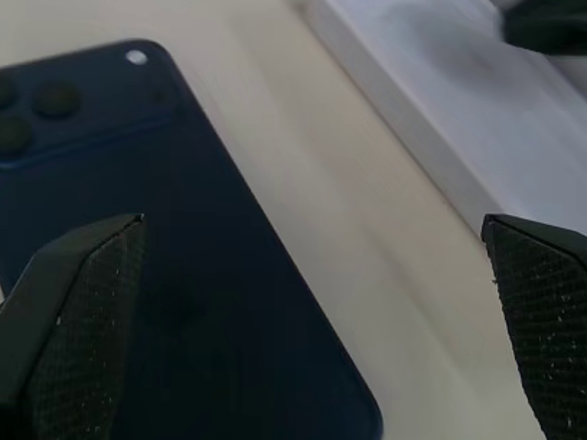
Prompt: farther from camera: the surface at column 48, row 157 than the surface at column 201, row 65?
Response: Nope

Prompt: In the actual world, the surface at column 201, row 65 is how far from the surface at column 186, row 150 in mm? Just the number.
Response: 45

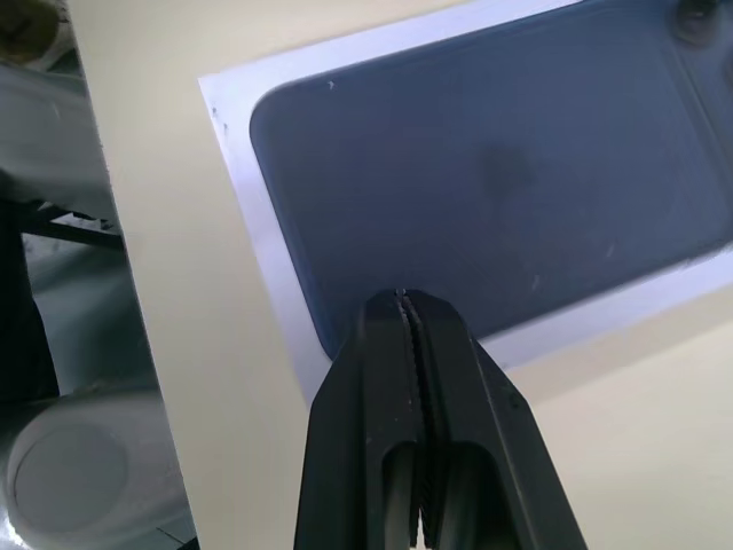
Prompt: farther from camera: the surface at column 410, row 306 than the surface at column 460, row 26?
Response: Nope

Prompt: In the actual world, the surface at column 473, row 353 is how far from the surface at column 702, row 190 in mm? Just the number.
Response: 94

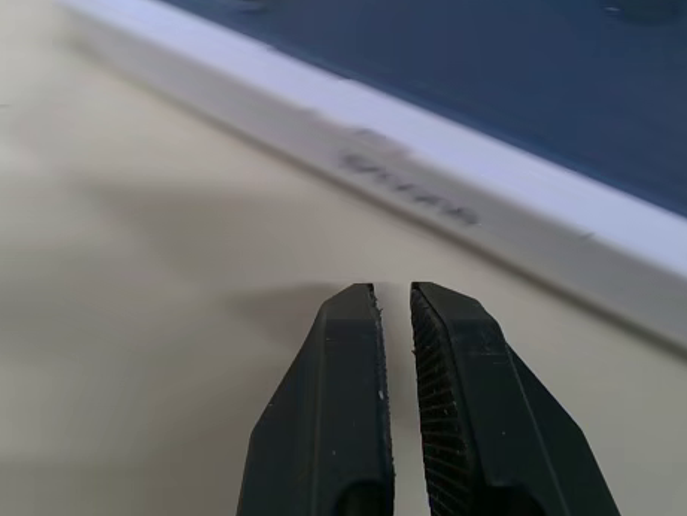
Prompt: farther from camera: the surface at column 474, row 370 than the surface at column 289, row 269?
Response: Nope

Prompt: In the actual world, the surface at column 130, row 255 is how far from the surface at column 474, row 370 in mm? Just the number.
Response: 69

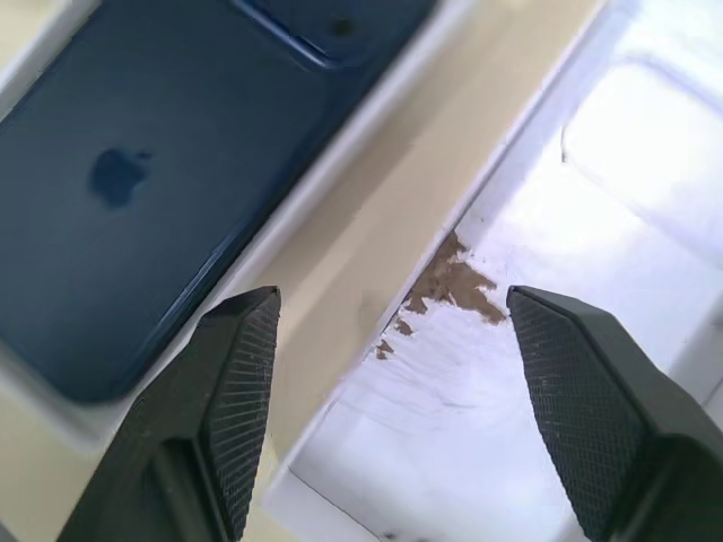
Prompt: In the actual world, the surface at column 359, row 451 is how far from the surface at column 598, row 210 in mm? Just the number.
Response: 132

